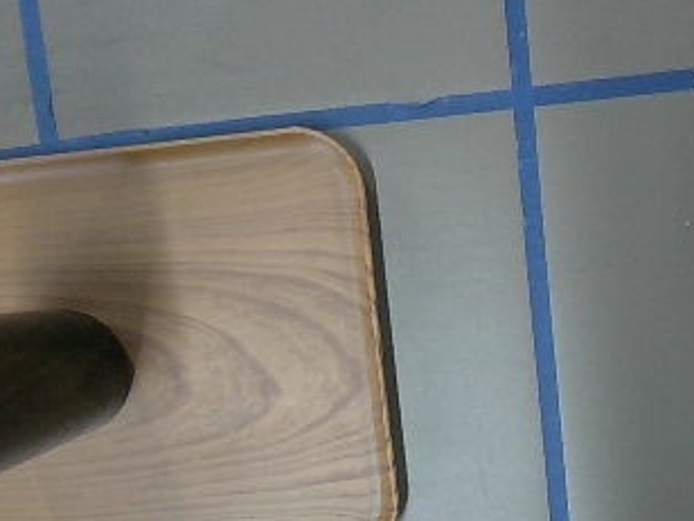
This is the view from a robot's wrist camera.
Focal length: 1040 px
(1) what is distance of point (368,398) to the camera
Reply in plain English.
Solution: The photo places point (368,398) at a depth of 532 mm.
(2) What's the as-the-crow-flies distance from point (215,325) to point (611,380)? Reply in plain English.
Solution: From point (215,325) to point (611,380) it is 205 mm.
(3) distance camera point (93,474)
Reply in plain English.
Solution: Relative to the camera, point (93,474) sits at a depth of 563 mm.
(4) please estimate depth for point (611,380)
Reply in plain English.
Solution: From the viewpoint of this photo, point (611,380) is 510 mm away.
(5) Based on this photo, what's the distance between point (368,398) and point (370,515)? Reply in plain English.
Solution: A straight line from point (368,398) to point (370,515) would be 61 mm long.
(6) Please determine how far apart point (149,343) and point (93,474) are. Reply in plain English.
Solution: The distance from point (149,343) to point (93,474) is 77 mm.
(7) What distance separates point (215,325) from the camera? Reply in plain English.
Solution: The photo places point (215,325) at a depth of 548 mm.
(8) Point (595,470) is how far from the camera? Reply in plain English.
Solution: From the viewpoint of this photo, point (595,470) is 512 mm away.
